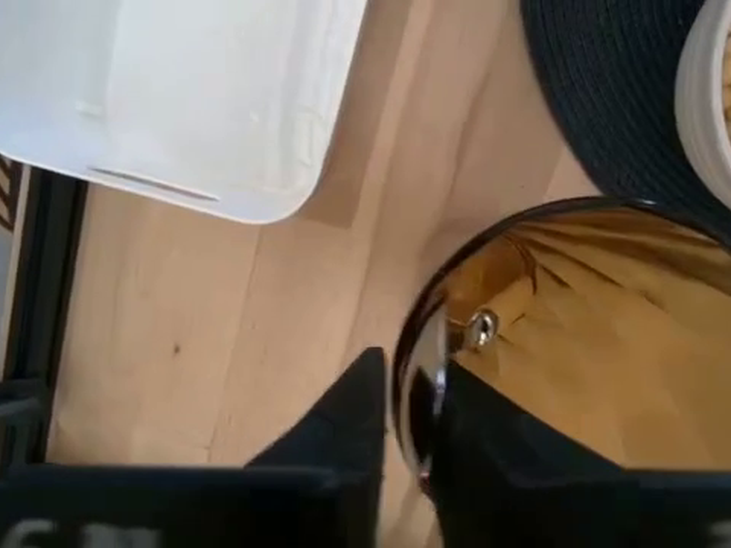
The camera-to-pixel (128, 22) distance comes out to 25.2cm.
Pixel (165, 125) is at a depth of 26.1cm.
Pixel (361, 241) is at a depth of 26.9cm.
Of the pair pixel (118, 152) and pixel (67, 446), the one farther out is pixel (67, 446).
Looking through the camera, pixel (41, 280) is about 26.6cm away.
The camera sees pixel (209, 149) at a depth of 26.3cm.
